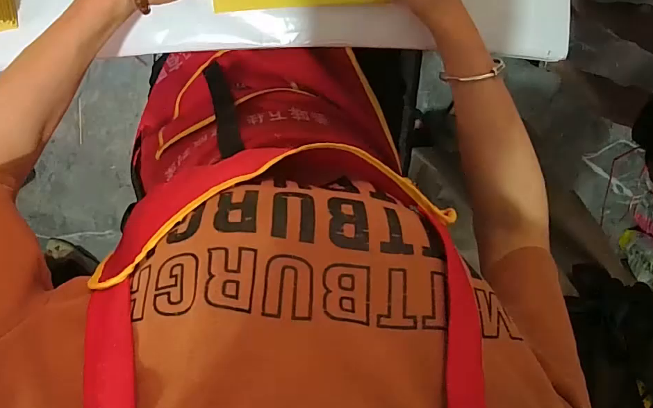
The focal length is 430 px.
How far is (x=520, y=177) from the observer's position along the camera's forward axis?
0.335 meters

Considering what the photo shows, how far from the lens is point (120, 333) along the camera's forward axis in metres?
0.172

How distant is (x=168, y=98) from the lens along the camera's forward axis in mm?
590

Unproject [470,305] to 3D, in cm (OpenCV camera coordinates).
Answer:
(7.6, 5.1, 20.7)

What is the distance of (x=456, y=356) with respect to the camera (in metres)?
0.183

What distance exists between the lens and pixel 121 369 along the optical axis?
6.26 inches

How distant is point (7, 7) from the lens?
0.990 ft

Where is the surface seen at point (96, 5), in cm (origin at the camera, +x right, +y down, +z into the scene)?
(-15.8, -14.4, 24.8)

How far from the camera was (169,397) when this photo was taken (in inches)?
5.78

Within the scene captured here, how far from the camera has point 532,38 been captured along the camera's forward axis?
39.6 cm

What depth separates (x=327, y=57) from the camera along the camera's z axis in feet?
1.556

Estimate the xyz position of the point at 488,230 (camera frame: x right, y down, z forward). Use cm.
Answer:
(14.0, 2.4, 34.9)
